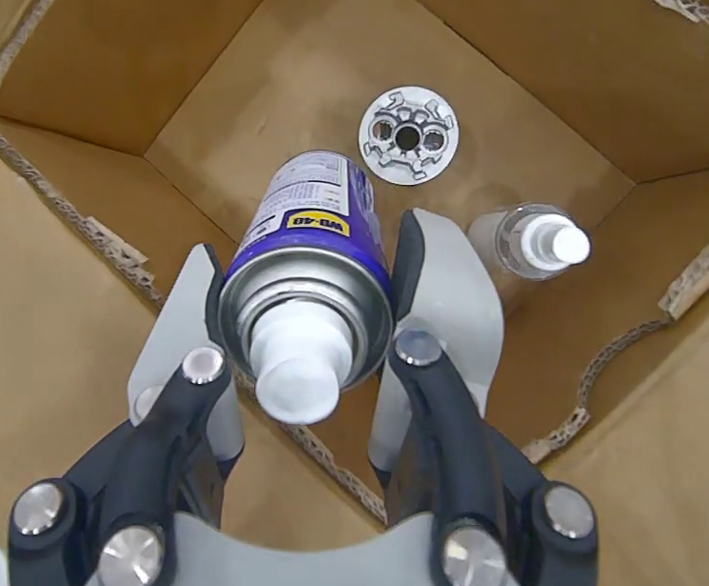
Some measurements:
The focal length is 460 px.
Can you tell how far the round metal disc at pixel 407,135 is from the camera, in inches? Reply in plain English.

Its depth is about 11 inches.

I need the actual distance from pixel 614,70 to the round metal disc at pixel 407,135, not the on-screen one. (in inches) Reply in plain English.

My estimate is 4 inches.

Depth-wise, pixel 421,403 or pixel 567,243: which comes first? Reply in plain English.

Should be pixel 421,403.

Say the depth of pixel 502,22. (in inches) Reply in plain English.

Approximately 10 inches.

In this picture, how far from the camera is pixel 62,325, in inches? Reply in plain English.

Close to 8 inches.

